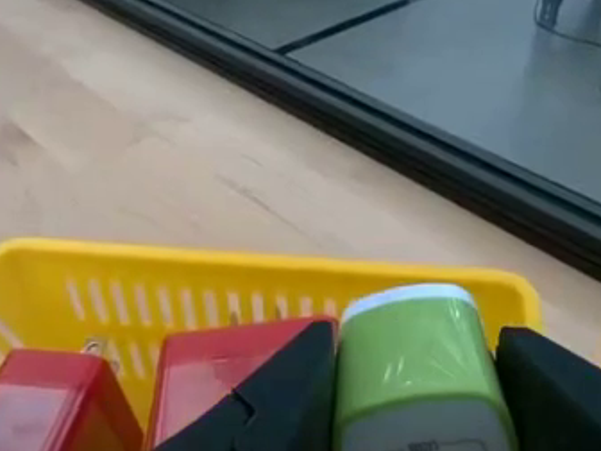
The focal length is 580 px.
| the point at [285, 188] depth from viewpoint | 28.1 cm |
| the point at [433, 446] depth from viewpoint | 8.3 cm |
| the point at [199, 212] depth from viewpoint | 27.2 cm |
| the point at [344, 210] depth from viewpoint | 26.7 cm |
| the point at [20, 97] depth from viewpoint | 36.5 cm |
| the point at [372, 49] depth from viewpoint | 238.0 cm |
